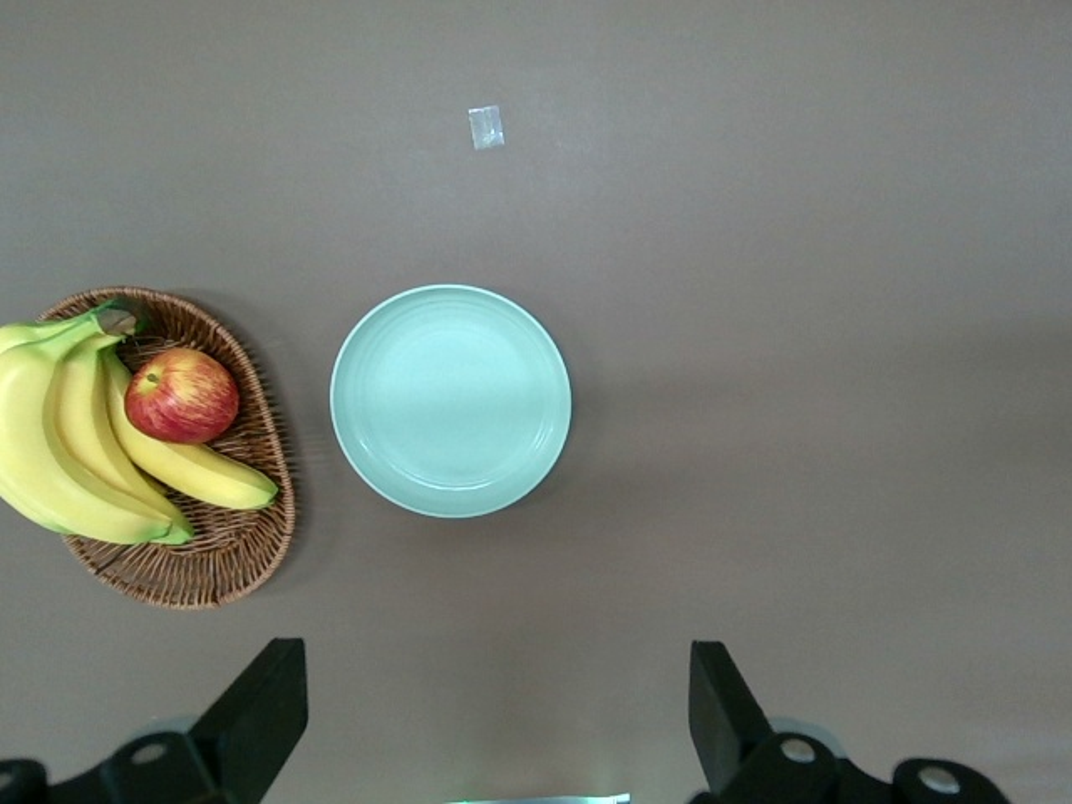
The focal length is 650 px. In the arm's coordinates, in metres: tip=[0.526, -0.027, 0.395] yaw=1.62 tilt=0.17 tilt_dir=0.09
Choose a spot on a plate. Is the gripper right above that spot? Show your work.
Plate: pixel (453, 402)
Where the gripper would land: (524, 362)
Gap right in the image: about -0.062 m
Gap up in the image: about -0.033 m
Image right, in the arm's axes = (cos(yaw), sin(yaw)) = (cos(1.62), sin(1.62)) = (-0.049, 0.999)
Image up, in the arm's axes = (-sin(yaw), cos(yaw)) = (-0.999, -0.049)
Move = gap right * image right + gap up * image up = -0.062 * (-0.049, 0.999) + (-0.033) * (-0.999, -0.049) = (0.036, -0.060) m
Target = tip + move = (0.526, -0.027) + (0.036, -0.060) = (0.562, -0.087) m
Distance to move = sqrt(0.036^2 + (-0.060)^2) = 0.070 m
Lined up (within 0.02 m)? 0.070 >= 0.02, so no
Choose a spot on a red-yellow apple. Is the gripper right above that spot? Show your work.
Red-yellow apple: pixel (180, 401)
Where the gripper would land: (524, 362)
Gap right in the image: about -0.255 m
Gap up in the image: about -0.008 m
Image right, in the arm's axes = (cos(yaw), sin(yaw)) = (cos(1.62), sin(1.62)) = (-0.049, 0.999)
Image up, in the arm's axes = (-sin(yaw), cos(yaw)) = (-0.999, -0.049)
Move = gap right * image right + gap up * image up = -0.255 * (-0.049, 0.999) + (-0.008) * (-0.999, -0.049) = (0.020, -0.254) m
Target = tip + move = (0.526, -0.027) + (0.020, -0.254) = (0.546, -0.281) m
Distance to move = sqrt(0.020^2 + (-0.254)^2) = 0.255 m
Lined up (within 0.02 m)? 0.255 >= 0.02, so no
